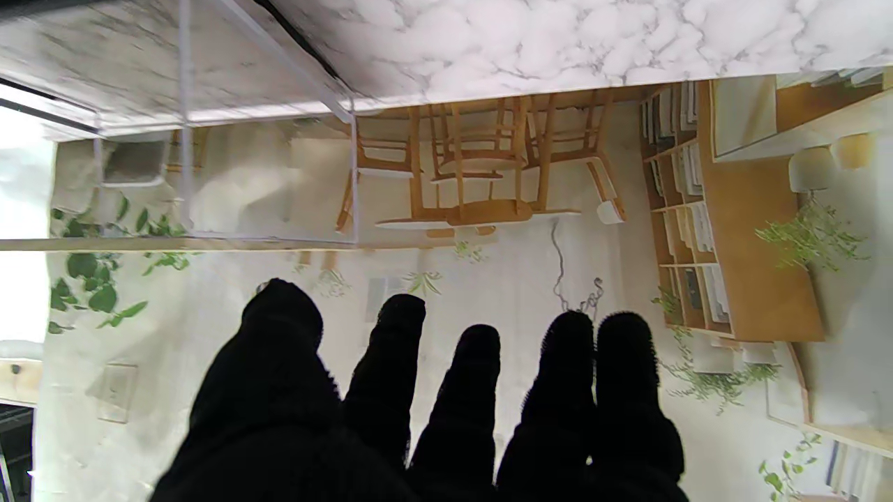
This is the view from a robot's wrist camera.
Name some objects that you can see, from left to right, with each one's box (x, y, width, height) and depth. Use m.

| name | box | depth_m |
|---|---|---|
| clear acrylic panel | [0, 0, 356, 243] | 0.514 |
| white wall switch | [98, 364, 39, 59] | 0.858 |
| wooden chair | [336, 120, 76, 112] | 0.849 |
| wooden chair | [525, 89, 101, 135] | 0.790 |
| black cable | [550, 218, 54, 104] | 0.676 |
| wooden bookshelf | [640, 82, 184, 260] | 0.655 |
| book | [657, 88, 16, 50] | 0.771 |
| book | [684, 269, 19, 41] | 0.666 |
| white plant pot | [692, 333, 43, 41] | 0.633 |
| white plant pot | [741, 342, 36, 23] | 0.631 |
| green potted plant | [756, 192, 114, 79] | 0.676 |
| green potted plant | [758, 433, 63, 69] | 0.612 |
| white plant pot | [788, 146, 48, 46] | 0.681 |
| white plant pot | [830, 133, 46, 37] | 0.658 |

